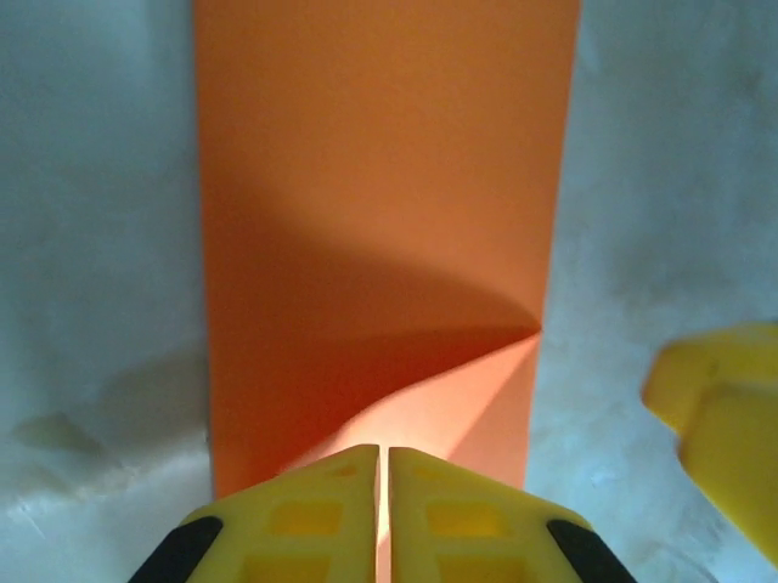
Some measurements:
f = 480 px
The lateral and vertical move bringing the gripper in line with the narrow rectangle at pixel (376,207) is 0.1 inches left and 1.6 inches up.
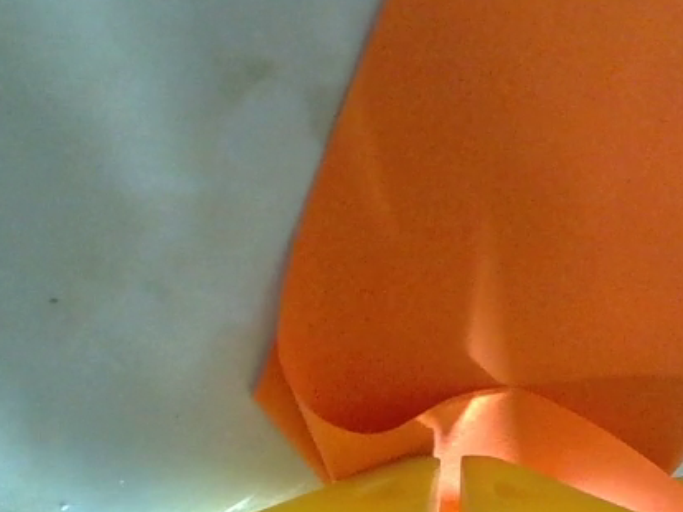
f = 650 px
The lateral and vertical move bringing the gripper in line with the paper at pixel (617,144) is 0.8 inches right and 1.9 inches up.
